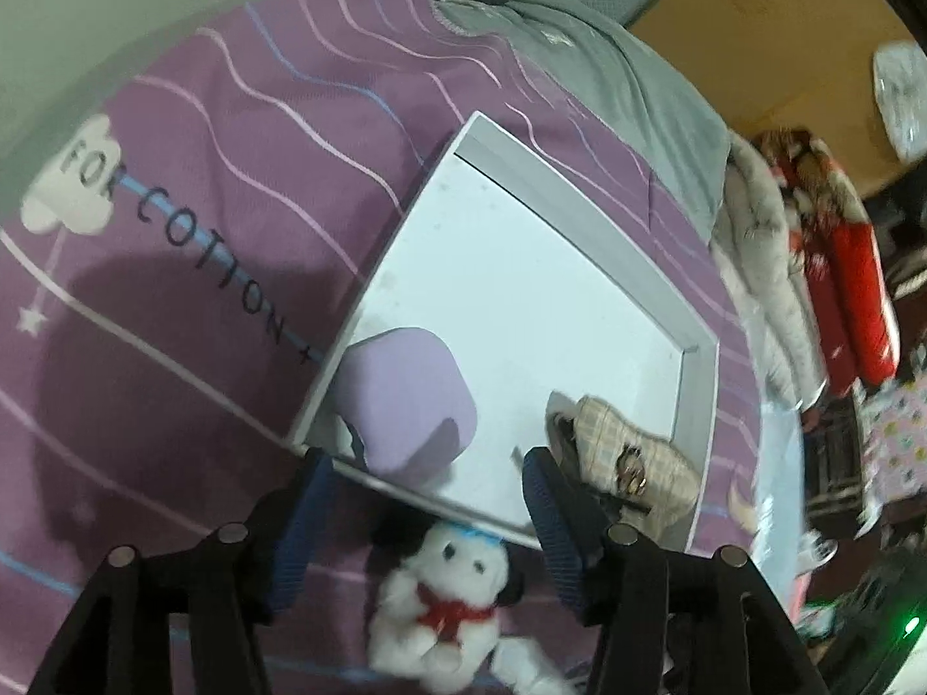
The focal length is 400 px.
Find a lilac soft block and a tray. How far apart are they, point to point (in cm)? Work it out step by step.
Lilac soft block: pixel (408, 405), depth ≈ 16.0 cm
Tray: pixel (561, 200), depth ≈ 22.2 cm
Difference in the image plane ≈ 14.5 cm
Depth difference = 22.2 - 16.0 = 6.2 cm
Distance = √(difference in the image plane² + depth difference²) = √(14.5² + 6.2²) = 15.8 cm
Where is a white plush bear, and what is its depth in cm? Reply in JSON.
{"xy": [443, 604], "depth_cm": 12.4}
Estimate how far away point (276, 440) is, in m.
0.143
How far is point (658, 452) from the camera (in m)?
0.196
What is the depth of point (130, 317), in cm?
10.0
